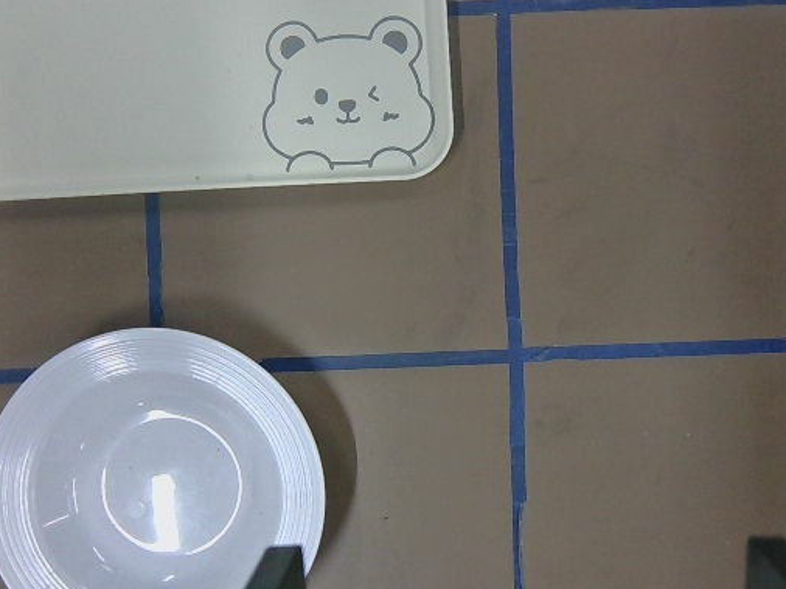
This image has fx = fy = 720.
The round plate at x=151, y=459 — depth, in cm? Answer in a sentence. It's 49.0 cm away.
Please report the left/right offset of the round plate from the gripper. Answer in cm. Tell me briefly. Looks like 22.7 cm to the left.
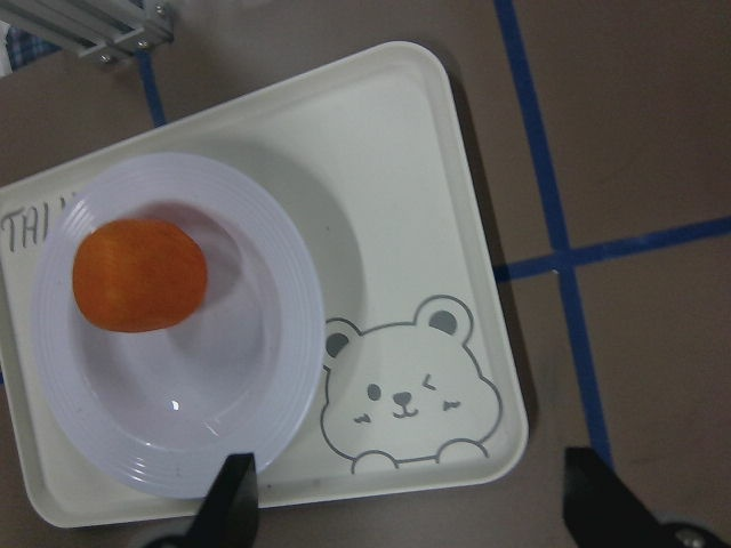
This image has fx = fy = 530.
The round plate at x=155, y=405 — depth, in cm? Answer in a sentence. It's 38.1 cm away.
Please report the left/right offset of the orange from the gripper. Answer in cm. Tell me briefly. Looks like 14.8 cm to the left.
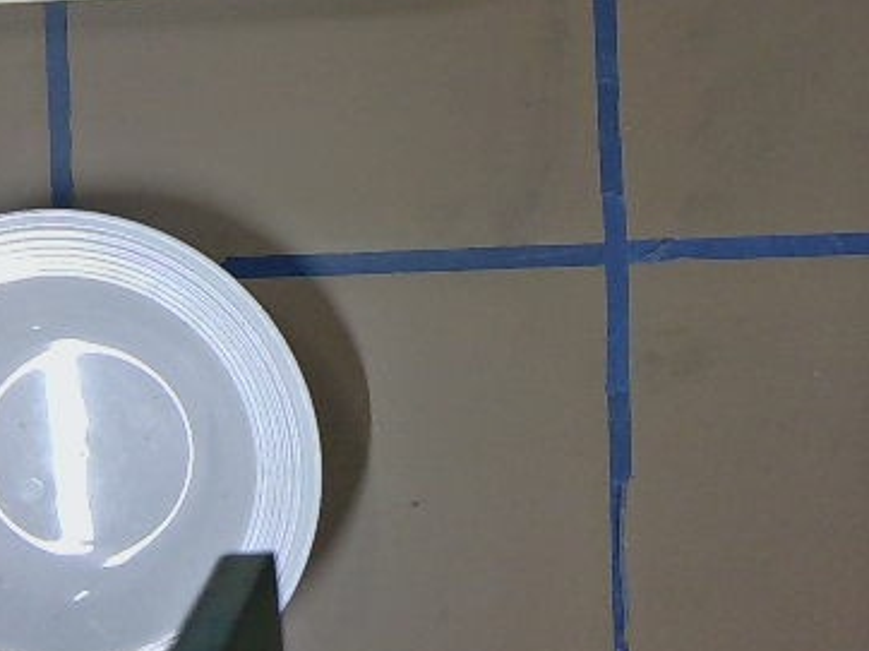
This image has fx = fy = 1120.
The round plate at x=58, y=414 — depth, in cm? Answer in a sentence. It's 49.2 cm away.
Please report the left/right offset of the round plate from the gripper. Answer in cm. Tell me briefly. Looks like 22.1 cm to the left.
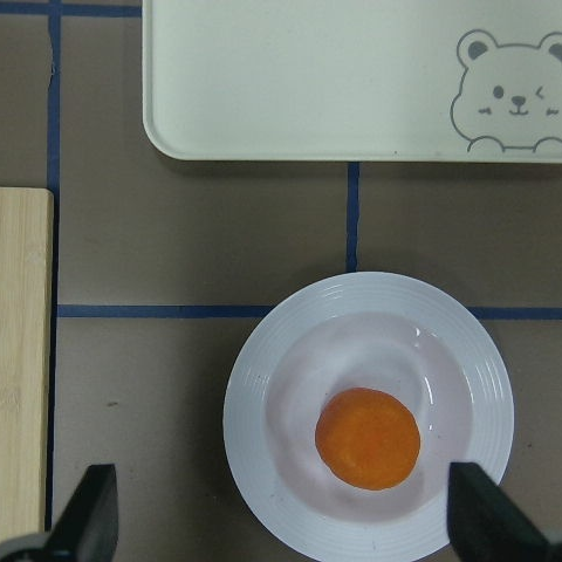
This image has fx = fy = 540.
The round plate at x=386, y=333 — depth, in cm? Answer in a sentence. It's 44.7 cm away.
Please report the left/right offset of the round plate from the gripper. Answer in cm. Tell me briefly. Looks like 11.0 cm to the right.
